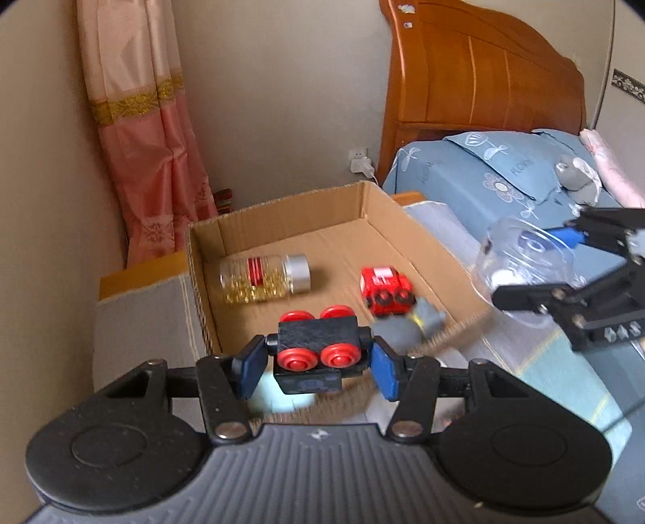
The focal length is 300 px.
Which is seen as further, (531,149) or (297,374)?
(531,149)

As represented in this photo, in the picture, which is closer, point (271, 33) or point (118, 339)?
point (118, 339)

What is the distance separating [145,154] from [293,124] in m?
0.582

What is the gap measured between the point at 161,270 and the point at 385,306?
29.3 centimetres

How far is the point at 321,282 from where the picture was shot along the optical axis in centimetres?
34.5

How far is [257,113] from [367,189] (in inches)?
27.67

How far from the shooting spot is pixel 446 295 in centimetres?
31.2

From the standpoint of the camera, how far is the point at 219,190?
103.4 centimetres

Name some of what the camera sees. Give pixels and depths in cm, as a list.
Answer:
- cardboard box (281, 238): 40.2 cm

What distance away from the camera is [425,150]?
92.3cm

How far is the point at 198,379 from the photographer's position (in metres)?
0.082

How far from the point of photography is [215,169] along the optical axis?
976mm

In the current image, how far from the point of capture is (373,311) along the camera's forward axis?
29.5 cm

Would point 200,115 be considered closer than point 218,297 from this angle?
No

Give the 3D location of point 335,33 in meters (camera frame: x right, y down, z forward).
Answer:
(0.054, -0.809, 0.788)

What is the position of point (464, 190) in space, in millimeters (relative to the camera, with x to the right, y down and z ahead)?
(413, -230, 766)

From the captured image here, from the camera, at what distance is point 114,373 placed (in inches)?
10.11

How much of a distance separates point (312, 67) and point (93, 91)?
714mm
